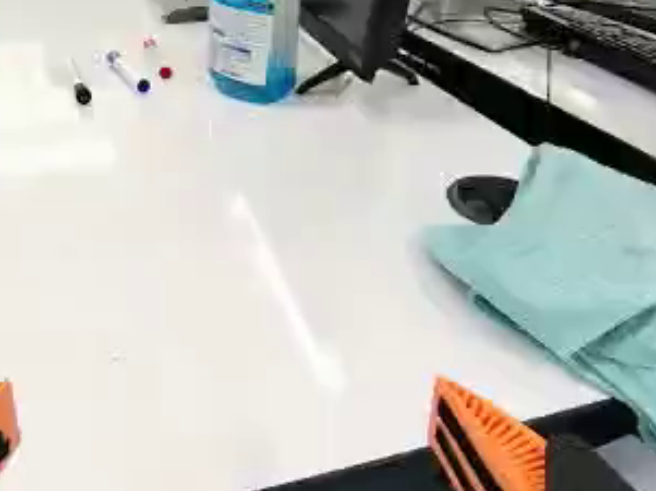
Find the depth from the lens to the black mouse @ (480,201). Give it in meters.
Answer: Approximately 0.473m.
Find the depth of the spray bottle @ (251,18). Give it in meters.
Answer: Approximately 0.551m.
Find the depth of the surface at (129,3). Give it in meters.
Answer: Approximately 0.900m.
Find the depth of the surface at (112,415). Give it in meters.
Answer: Approximately 0.247m.
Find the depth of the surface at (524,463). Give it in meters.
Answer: Approximately 0.142m.
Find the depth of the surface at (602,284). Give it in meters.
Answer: Approximately 0.332m.
